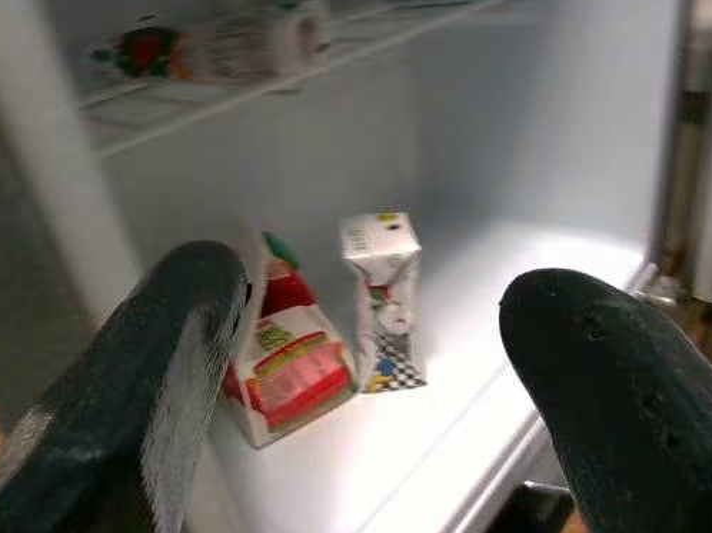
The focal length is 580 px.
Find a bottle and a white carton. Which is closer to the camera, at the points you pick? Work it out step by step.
Bottle: at (216, 47), depth ~ 31.3 cm
White carton: at (381, 303), depth ~ 34.6 cm
Depths: 31.3 < 34.6
Answer: bottle
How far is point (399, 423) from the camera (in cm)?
33.4
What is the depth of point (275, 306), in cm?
36.9
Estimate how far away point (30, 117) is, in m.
0.131
